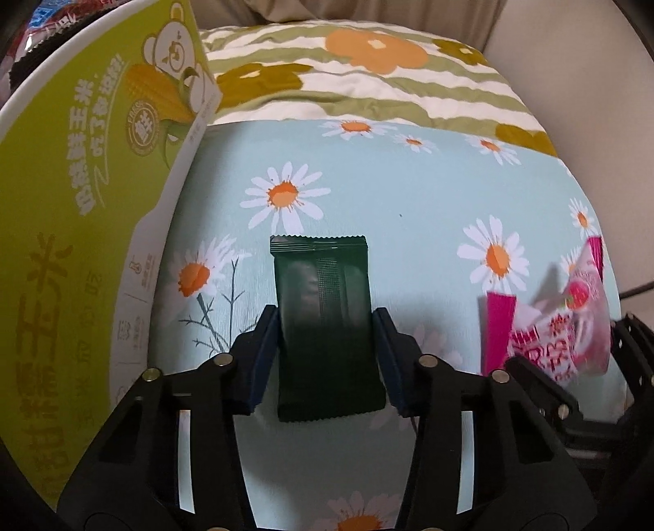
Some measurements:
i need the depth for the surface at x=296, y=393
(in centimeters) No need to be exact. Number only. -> 10
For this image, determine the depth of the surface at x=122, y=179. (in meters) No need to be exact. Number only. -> 0.08
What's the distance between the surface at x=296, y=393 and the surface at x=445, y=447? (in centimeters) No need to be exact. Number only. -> 7
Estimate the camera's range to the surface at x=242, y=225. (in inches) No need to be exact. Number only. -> 5
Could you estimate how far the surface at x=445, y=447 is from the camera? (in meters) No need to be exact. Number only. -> 0.04
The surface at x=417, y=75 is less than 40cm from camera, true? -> No
